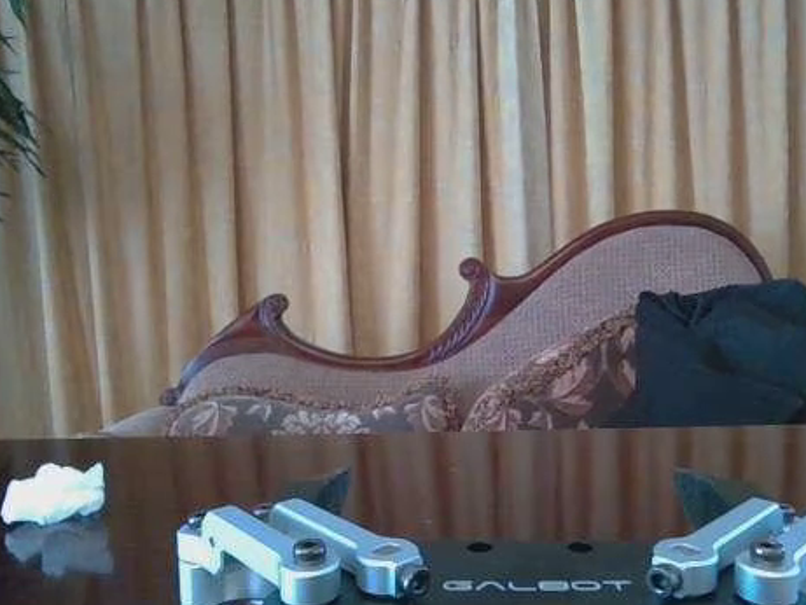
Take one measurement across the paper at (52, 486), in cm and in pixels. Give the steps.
Real span ~ 4.2 cm
Endpoints: (52, 464), (52, 523)
Span in the image = 523 - 464 = 59 px
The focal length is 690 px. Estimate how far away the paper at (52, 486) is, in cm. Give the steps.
Depth = focal length * real span / span in the image = 690 * 4.2 / 59 = 49.1 cm
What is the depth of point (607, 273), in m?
1.790
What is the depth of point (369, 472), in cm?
56.1
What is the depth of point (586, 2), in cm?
227.7
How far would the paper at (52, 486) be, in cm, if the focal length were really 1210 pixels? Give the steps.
Depth = focal length * real span / span in the image = 1210 * 4.2 / 59 = 86.1 cm
